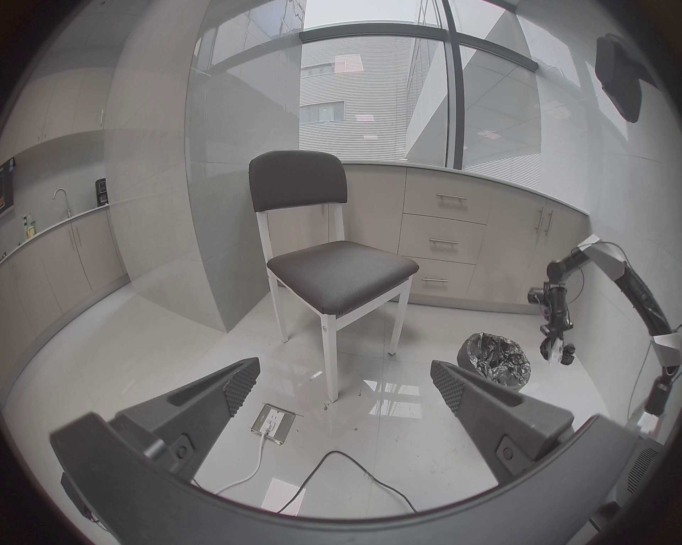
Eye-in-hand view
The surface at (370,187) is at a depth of 84 cm.
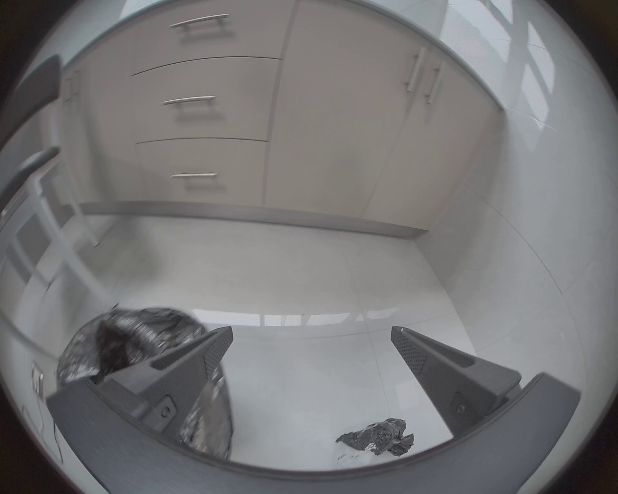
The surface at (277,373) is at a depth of 32 cm.
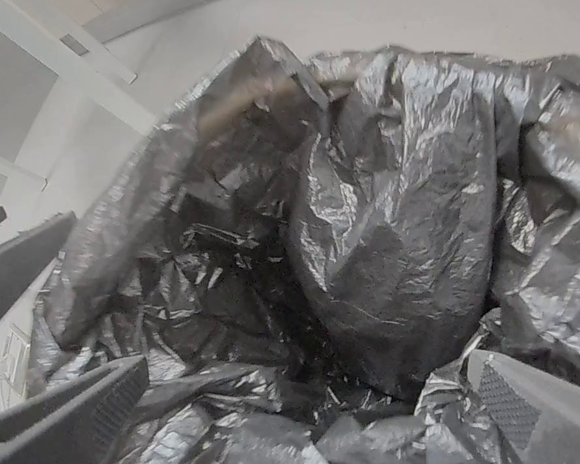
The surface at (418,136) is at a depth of 9 cm.
